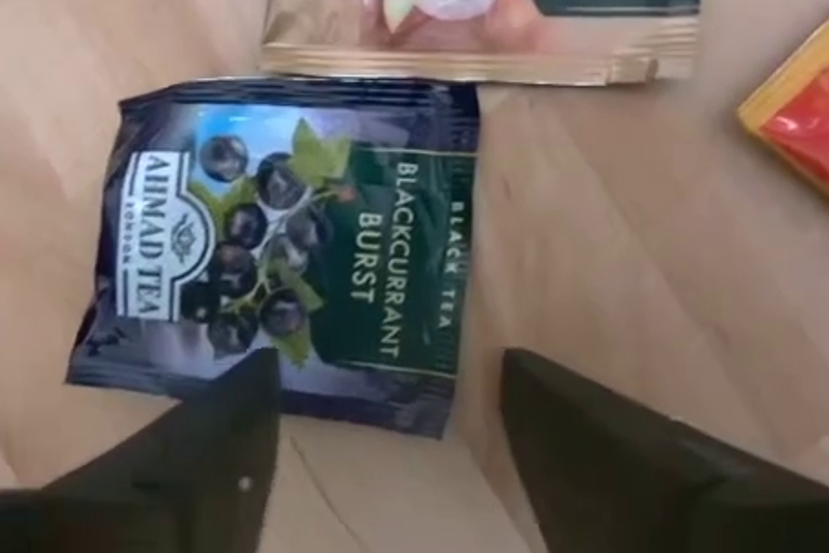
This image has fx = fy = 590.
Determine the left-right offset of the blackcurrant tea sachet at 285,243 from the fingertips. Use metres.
0.019 metres left
